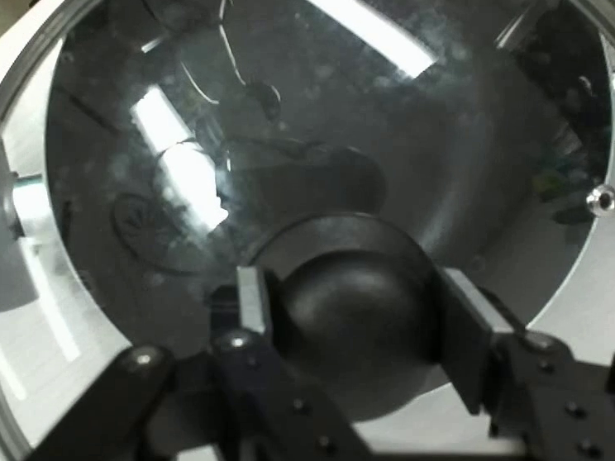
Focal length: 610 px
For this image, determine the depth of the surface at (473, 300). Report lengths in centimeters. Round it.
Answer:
15 cm
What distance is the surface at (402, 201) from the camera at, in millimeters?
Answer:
212 mm
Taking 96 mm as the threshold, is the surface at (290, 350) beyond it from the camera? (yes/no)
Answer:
yes
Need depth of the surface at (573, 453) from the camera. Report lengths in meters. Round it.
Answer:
0.09 m
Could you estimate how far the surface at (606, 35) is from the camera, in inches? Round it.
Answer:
8 in
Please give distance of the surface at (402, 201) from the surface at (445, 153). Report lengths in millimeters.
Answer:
21 mm
